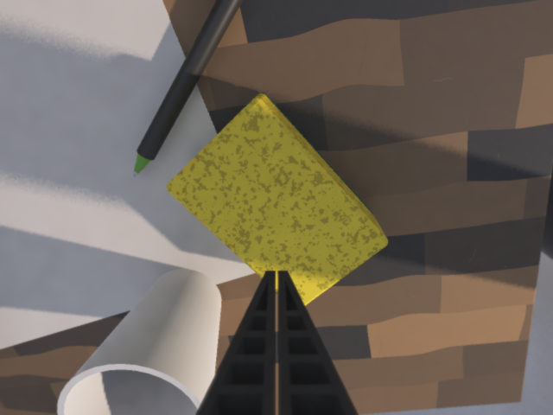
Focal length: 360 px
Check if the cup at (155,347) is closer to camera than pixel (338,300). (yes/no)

Yes

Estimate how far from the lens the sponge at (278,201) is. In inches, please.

7.0

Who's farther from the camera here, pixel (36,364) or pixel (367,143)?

pixel (36,364)

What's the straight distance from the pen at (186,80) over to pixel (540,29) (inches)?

7.2

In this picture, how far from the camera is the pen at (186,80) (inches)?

7.4

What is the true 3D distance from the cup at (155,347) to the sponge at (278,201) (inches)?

3.4

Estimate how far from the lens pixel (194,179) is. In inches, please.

6.9

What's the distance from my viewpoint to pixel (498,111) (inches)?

7.9

